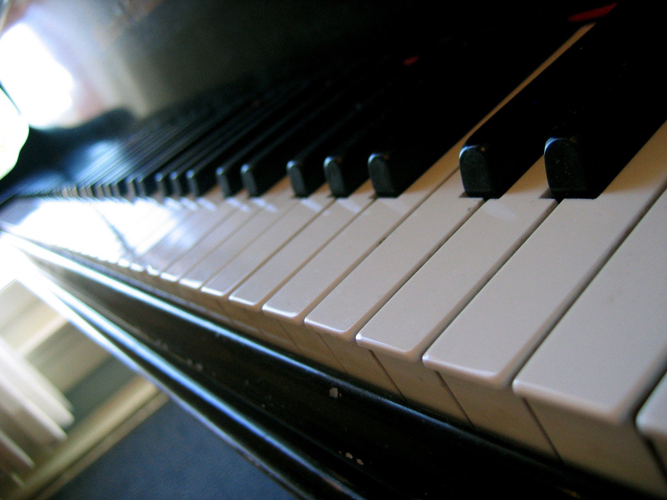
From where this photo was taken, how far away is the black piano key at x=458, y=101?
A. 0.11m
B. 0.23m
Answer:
B.
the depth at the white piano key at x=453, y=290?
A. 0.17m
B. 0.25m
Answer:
A.
